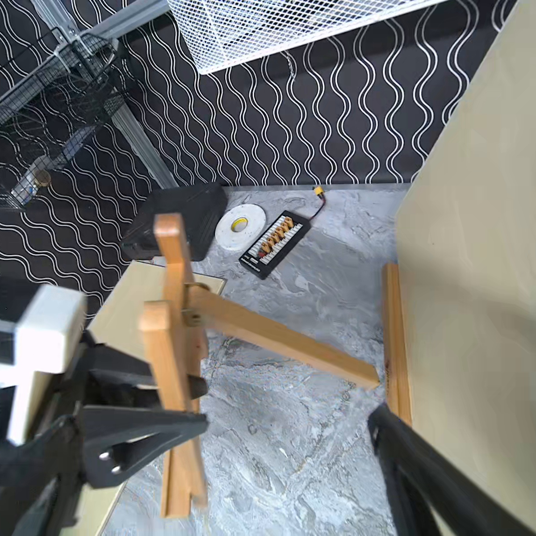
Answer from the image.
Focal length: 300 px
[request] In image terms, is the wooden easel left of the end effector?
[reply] Yes
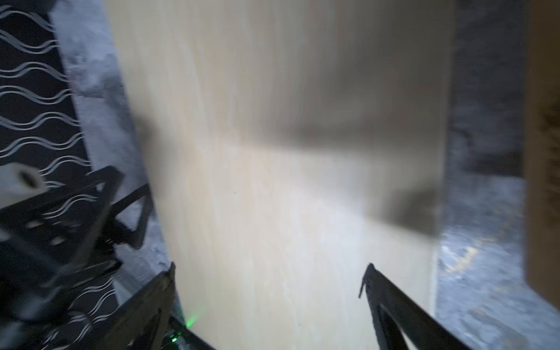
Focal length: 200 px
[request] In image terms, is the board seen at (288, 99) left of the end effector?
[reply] No
